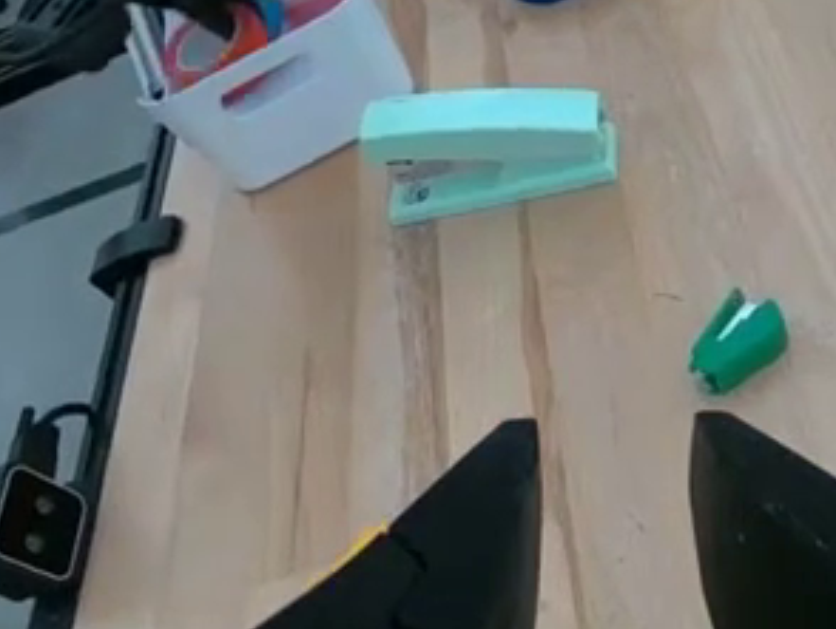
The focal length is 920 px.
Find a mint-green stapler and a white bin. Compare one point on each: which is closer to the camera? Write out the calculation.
Mint-green stapler: at (481, 146), depth ≈ 42.5 cm
White bin: at (331, 69), depth ≈ 48.5 cm
Depths: 42.5 < 48.5
Closer: mint-green stapler
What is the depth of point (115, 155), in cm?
235.4
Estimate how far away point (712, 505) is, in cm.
9.4
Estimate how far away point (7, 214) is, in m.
2.388
